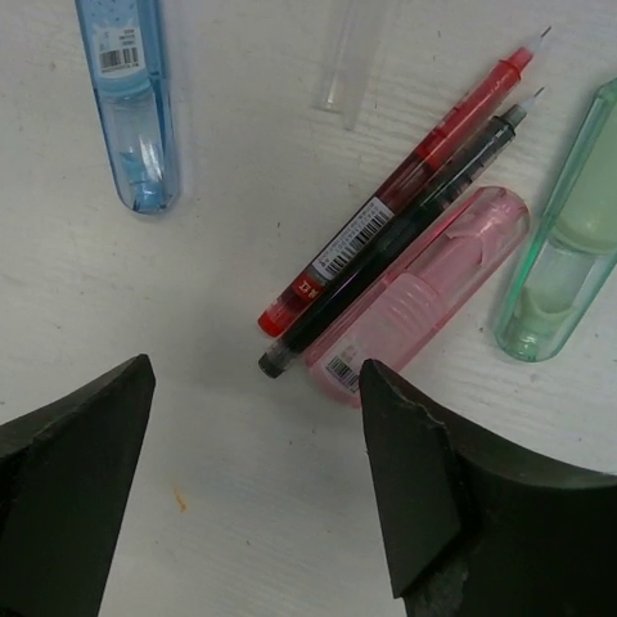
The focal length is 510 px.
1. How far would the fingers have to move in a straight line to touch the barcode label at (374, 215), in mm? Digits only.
62
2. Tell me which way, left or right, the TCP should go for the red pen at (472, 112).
right
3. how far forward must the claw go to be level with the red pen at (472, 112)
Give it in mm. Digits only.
59
